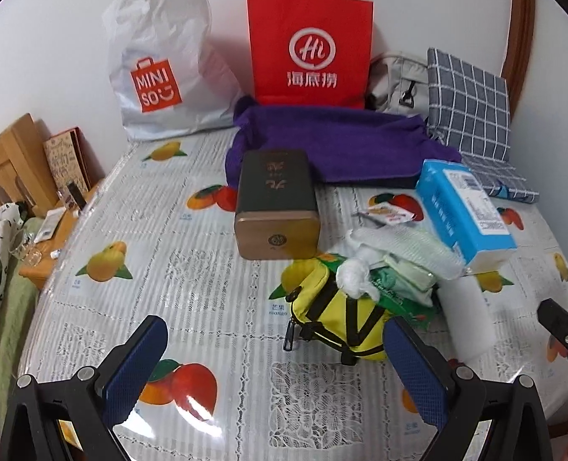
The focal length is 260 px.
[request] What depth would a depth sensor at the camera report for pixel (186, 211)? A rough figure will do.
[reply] 325 mm.
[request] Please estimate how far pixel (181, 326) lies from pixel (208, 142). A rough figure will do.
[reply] 337 mm.
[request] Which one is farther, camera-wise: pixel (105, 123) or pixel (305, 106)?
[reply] Pixel (105, 123).
